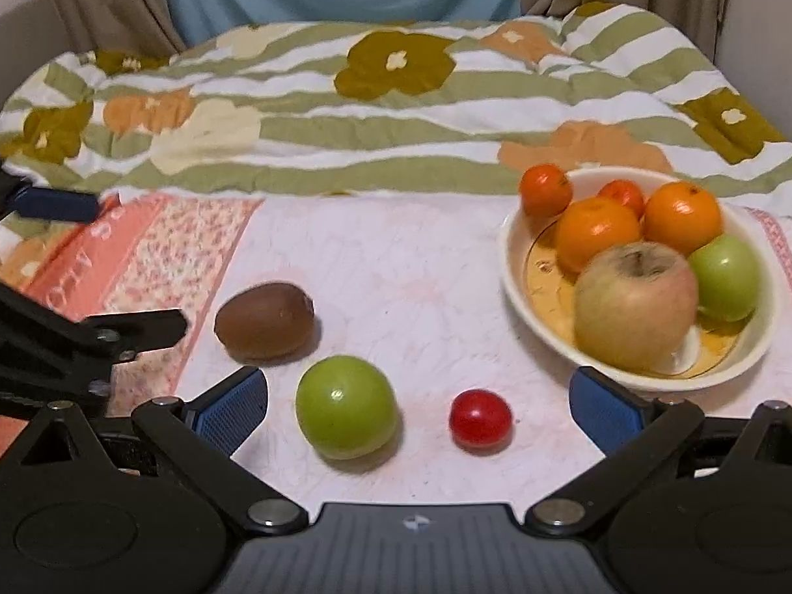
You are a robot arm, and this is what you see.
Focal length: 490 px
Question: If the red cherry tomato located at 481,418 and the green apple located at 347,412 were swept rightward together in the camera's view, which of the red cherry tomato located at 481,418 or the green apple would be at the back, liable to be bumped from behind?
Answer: The green apple

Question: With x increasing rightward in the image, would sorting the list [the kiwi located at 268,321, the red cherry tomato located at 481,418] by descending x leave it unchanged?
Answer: No

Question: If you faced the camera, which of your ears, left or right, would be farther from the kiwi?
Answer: Left

